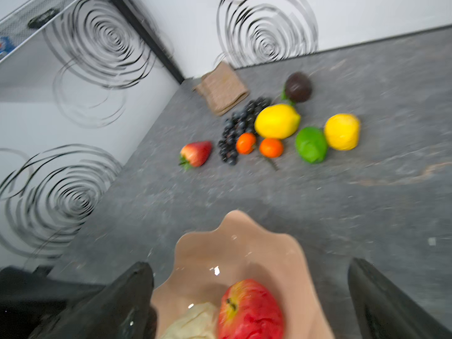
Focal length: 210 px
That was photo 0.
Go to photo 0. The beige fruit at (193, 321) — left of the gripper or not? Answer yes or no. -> Yes
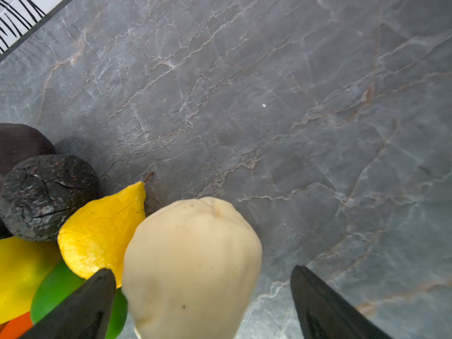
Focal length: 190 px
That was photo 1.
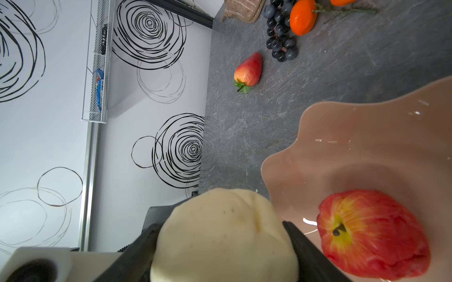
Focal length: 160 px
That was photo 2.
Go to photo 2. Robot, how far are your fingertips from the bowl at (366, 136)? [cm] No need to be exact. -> Around 16 centimeters
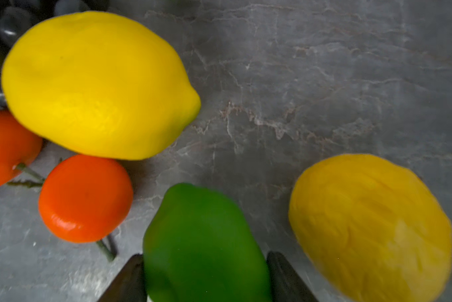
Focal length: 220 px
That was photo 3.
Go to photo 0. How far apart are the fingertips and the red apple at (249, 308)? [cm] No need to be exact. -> Around 16 centimeters
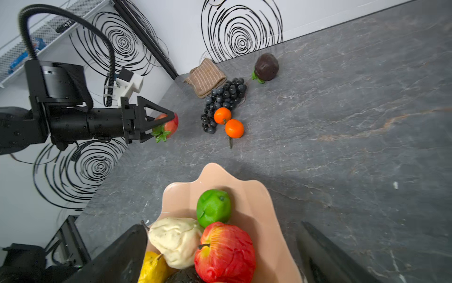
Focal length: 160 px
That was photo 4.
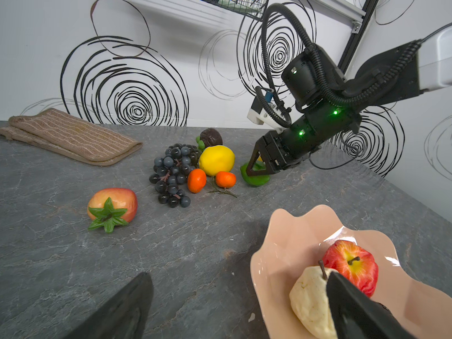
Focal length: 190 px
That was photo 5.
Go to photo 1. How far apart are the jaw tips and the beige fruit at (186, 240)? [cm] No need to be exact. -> Around 3 centimeters
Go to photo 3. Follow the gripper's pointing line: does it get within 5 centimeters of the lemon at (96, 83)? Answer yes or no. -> No
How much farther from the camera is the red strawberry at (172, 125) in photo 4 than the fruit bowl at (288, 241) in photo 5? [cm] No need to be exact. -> 9 centimeters
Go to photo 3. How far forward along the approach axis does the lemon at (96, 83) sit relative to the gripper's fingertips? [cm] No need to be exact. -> Around 2 centimeters
